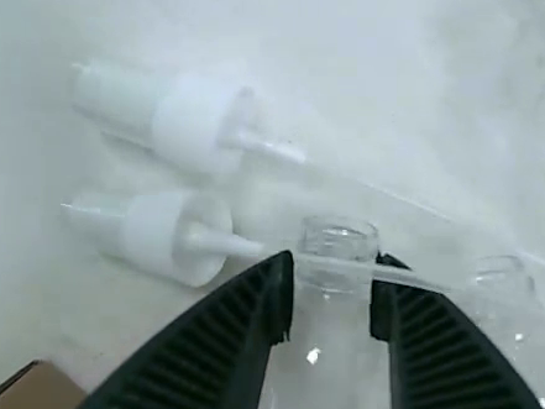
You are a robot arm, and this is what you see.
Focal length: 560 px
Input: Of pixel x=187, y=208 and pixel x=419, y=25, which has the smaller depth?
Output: pixel x=419, y=25
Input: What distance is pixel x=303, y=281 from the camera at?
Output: approx. 15.1 cm
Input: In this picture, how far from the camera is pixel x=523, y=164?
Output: approx. 13.1 cm
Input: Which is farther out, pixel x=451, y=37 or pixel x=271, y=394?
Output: pixel x=271, y=394
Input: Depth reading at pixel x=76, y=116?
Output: approx. 16.1 cm
